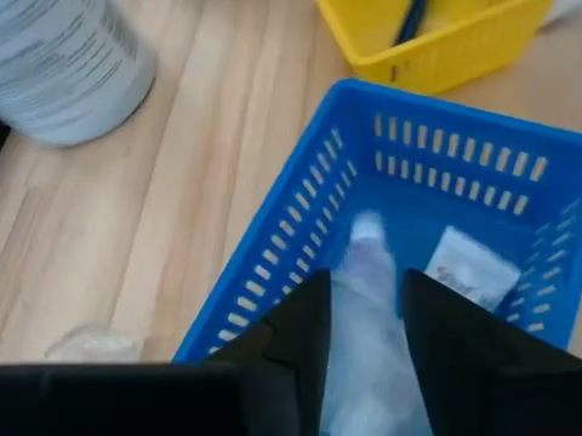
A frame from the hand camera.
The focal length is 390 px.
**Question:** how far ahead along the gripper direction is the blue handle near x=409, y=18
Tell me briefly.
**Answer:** Something like 17.3 cm.

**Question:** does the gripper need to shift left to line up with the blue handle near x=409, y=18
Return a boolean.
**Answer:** False

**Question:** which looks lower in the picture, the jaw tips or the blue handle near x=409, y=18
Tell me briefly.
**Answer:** The jaw tips are lower in the picture.

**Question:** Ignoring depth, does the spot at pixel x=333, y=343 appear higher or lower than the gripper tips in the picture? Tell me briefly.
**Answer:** The spot at pixel x=333, y=343 is lower in the picture.

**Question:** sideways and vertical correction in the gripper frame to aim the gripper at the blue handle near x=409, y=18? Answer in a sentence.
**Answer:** It's 3.6 cm right and 9.1 cm up.

